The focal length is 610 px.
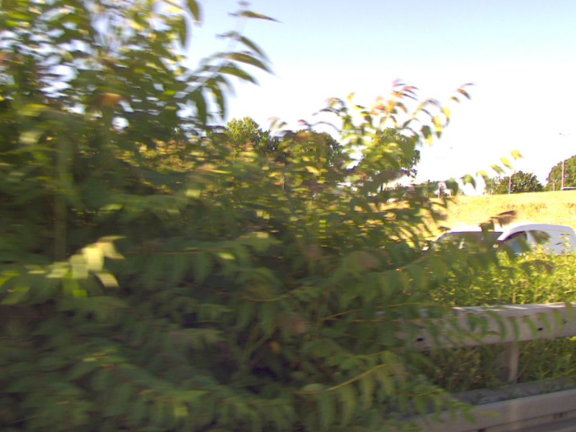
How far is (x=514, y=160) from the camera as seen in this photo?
259 cm

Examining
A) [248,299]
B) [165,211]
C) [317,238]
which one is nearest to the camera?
[165,211]

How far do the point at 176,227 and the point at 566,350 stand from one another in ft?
11.0

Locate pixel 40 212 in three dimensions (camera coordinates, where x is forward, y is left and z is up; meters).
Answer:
(1.87, 0.79, 0.01)

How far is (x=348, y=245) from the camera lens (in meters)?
2.46

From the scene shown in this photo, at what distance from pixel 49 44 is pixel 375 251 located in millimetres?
1352

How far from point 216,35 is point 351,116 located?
102cm

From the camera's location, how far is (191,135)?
2.17m

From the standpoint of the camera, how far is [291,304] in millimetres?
2109

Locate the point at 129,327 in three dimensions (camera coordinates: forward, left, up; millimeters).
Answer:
(1875, 503, -339)

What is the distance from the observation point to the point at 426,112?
8.94 ft

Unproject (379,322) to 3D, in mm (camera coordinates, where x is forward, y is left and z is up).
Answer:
(2301, -332, -383)

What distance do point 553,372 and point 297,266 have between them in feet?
7.63

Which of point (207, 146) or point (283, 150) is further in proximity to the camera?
point (283, 150)

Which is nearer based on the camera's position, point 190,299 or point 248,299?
point 190,299

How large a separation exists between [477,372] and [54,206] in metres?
2.61

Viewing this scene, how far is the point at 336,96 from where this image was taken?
2750 mm

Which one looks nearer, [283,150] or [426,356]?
[426,356]

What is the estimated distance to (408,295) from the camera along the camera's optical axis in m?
2.55

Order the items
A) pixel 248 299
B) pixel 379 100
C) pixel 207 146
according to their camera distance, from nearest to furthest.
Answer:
1. pixel 248 299
2. pixel 207 146
3. pixel 379 100

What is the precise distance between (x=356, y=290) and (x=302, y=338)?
0.93 ft

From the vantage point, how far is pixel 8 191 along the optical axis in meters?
1.83

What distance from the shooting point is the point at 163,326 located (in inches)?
74.1
